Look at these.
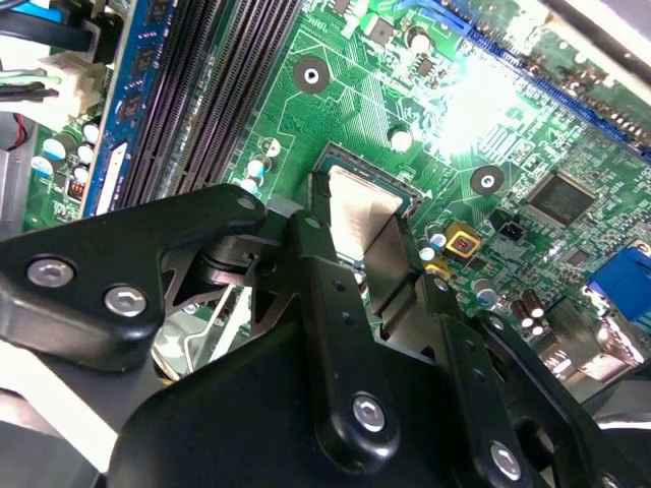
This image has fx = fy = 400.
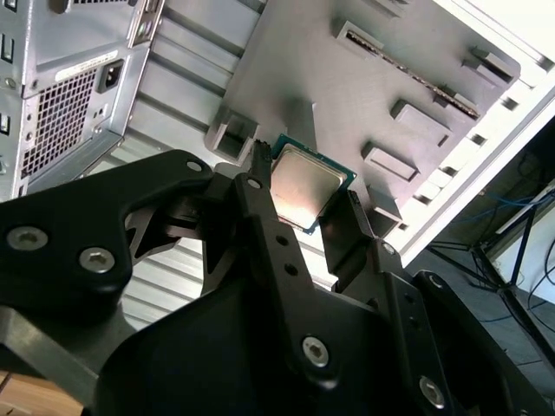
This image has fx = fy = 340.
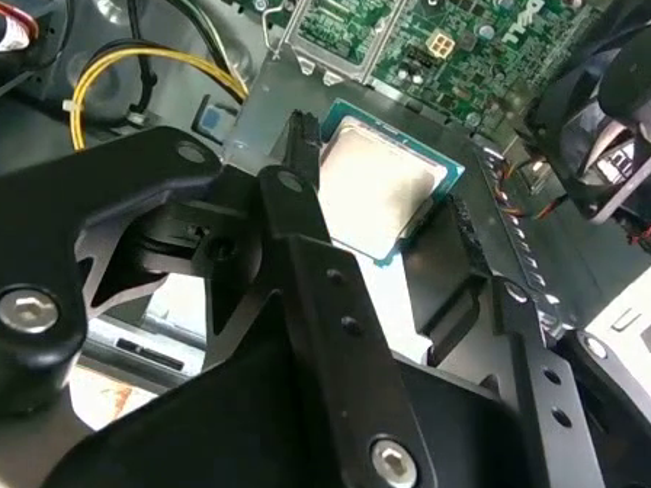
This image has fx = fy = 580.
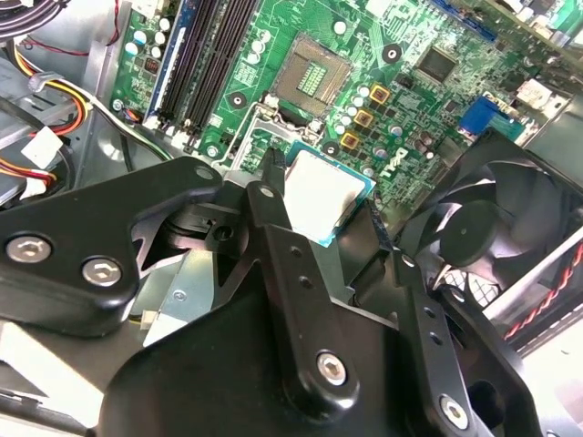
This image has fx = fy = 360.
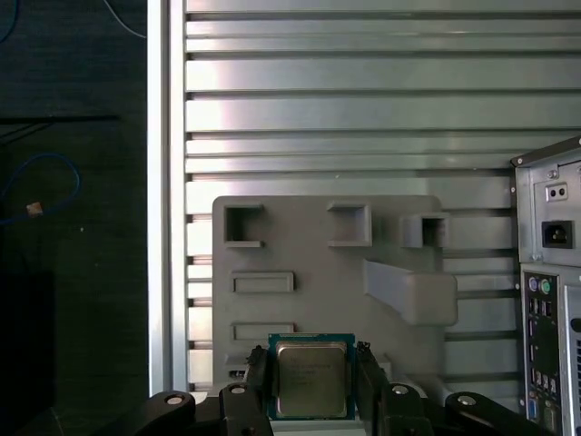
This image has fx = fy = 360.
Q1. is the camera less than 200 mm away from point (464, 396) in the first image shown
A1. yes

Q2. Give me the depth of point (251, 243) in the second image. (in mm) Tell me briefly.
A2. 89 mm.

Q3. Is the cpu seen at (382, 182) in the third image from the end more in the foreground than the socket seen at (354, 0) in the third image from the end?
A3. yes

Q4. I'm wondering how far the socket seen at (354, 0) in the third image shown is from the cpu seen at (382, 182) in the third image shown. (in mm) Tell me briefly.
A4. Estimated: 180 mm.

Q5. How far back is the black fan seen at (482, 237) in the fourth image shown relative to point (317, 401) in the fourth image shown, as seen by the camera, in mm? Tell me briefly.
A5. About 115 mm.

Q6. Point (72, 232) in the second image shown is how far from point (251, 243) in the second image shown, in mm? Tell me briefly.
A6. About 40 mm apart.

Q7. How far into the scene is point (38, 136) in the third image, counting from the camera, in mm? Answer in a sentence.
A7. The depth is 322 mm.

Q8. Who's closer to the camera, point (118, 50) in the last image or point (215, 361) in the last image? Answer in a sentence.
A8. It looks like point (215, 361) in the last image is nearer.

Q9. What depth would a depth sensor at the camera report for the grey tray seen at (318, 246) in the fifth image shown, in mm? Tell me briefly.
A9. Somewhere near 338 mm.

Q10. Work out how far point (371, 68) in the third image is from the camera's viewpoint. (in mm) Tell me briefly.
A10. Approximately 310 mm.

